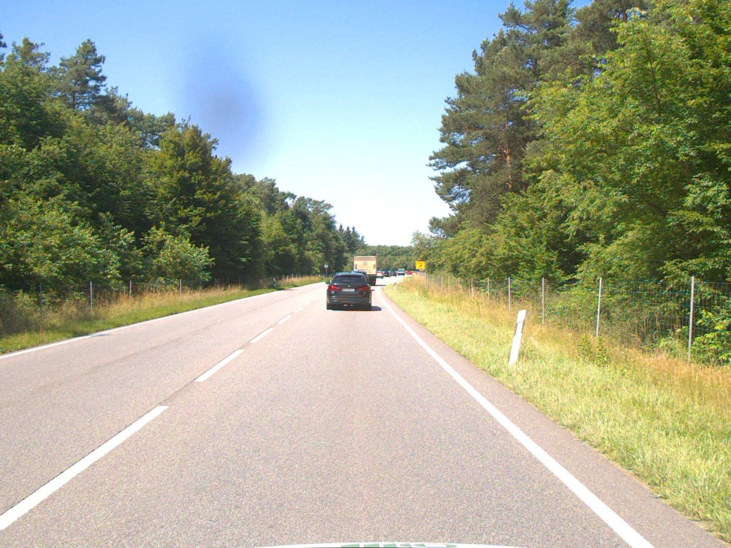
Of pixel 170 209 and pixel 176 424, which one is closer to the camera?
pixel 176 424

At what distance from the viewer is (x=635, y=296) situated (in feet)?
83.7

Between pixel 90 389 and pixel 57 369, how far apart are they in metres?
2.19

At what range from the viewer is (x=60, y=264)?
31.0 m

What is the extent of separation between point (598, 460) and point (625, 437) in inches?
22.1

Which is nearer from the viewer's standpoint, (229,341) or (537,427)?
(537,427)

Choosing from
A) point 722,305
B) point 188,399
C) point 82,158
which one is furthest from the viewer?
point 82,158

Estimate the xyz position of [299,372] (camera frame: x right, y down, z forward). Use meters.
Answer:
(-1.00, 1.43, 11.24)

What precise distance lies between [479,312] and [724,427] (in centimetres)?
1614

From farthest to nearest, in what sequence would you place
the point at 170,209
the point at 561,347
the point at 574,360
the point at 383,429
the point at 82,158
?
the point at 170,209
the point at 82,158
the point at 561,347
the point at 574,360
the point at 383,429

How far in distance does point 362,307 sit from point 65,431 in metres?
24.9

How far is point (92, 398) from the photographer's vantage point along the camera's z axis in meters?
8.87

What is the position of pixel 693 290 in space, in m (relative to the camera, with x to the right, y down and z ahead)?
(6.56, 0.32, 14.80)

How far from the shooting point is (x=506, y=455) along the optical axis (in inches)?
251

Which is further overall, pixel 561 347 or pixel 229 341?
pixel 229 341

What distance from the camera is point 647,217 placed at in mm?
21280

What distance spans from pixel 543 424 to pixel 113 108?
62.0 metres

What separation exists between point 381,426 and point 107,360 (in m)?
6.76

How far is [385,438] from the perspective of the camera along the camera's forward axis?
6890 mm

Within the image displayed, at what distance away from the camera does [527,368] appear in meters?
10.8

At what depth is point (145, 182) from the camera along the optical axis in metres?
50.4

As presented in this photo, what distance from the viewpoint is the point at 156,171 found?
5678cm

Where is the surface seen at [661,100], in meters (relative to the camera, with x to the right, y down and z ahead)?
(7.08, -3.96, 17.71)
